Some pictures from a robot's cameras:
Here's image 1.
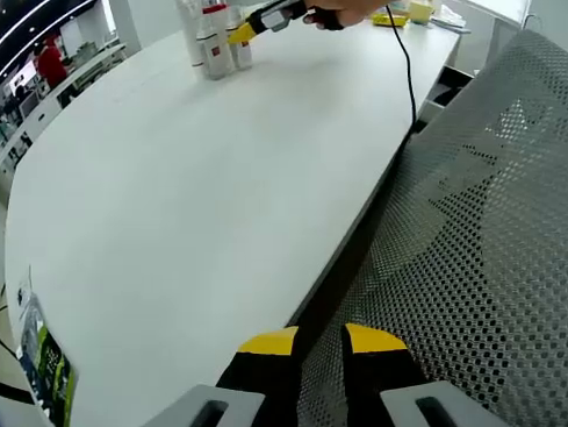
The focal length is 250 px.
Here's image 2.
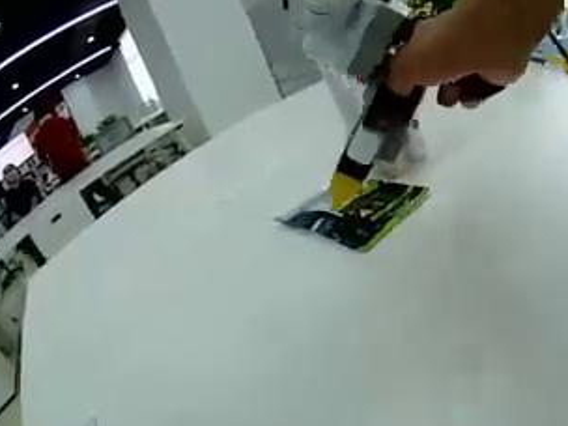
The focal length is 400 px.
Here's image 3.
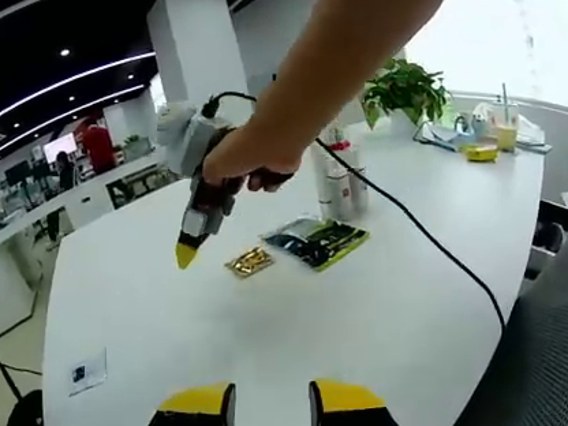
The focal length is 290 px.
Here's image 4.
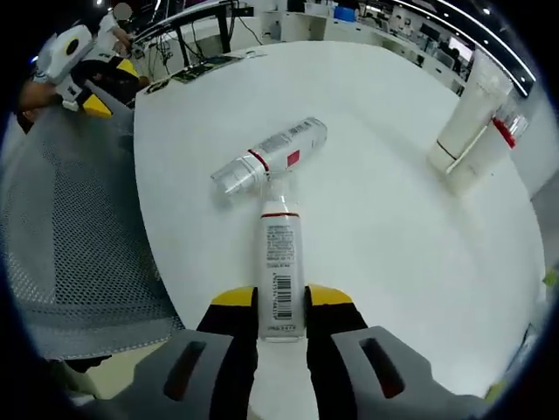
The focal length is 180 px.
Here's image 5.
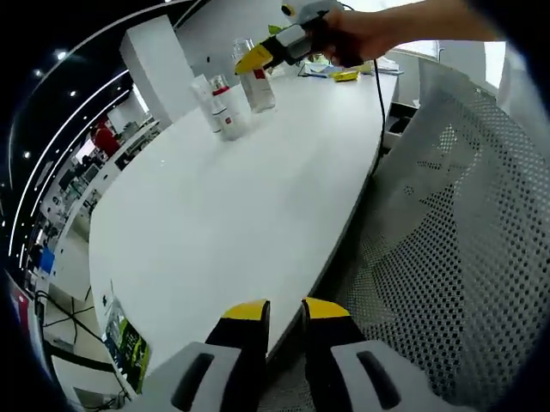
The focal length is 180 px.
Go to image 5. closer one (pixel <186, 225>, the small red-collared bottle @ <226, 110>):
pixel <186, 225>
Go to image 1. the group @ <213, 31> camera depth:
295 mm
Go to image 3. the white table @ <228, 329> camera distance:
302 mm
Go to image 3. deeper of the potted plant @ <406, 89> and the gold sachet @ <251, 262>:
the potted plant
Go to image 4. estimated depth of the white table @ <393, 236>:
155 mm
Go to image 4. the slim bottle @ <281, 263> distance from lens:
115 mm
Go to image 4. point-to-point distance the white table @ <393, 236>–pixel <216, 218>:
169 mm
